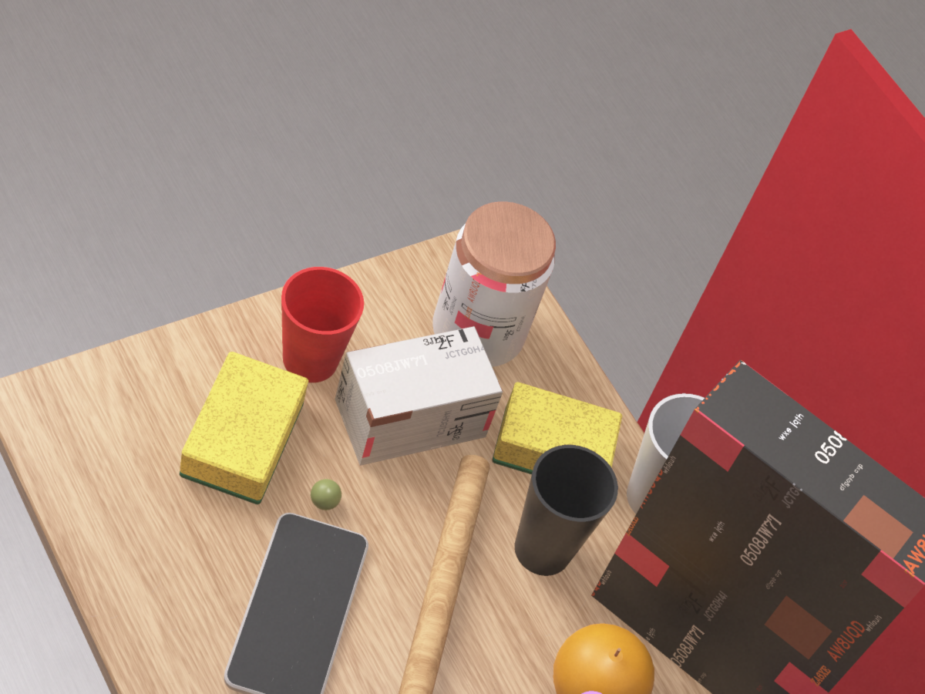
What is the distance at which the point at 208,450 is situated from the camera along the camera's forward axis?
1.37m

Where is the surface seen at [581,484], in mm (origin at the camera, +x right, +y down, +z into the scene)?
(94, 109, 1374)

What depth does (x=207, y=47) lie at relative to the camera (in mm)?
2876

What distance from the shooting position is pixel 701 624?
1.32 m

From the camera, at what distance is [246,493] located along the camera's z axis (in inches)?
54.36

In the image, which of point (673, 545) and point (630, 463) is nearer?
point (673, 545)

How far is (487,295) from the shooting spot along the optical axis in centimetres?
141.9

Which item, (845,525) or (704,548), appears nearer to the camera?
(845,525)

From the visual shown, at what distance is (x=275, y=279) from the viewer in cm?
263.4

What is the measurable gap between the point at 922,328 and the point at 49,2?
1.72 metres

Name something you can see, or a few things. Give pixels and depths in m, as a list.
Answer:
- cup (569,493): 1.388 m
- phone (297,608): 1.337 m

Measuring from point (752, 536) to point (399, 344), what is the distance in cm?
35.2

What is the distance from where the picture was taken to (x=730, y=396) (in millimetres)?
1182

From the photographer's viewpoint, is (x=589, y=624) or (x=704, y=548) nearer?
(x=704, y=548)

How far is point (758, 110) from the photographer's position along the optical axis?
3037 millimetres

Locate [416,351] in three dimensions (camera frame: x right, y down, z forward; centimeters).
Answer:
(-3.7, 0.3, 141.5)

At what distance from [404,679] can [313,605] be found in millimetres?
93

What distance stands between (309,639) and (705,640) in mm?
304
